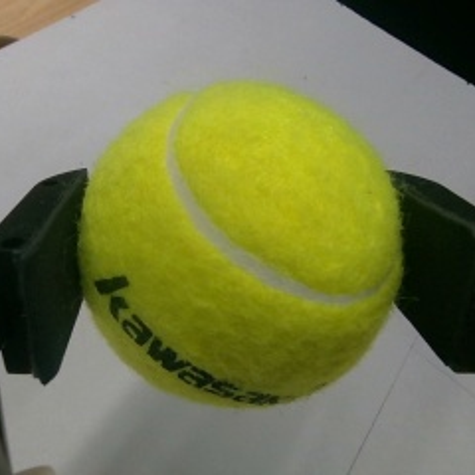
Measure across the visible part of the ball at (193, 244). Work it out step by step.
True size: about 6.5 cm
Endpoints: (80, 244), (400, 244)
Apparent size = 400 - 80 = 320 px
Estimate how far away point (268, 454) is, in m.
0.180
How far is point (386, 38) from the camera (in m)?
0.359
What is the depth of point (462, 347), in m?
0.083
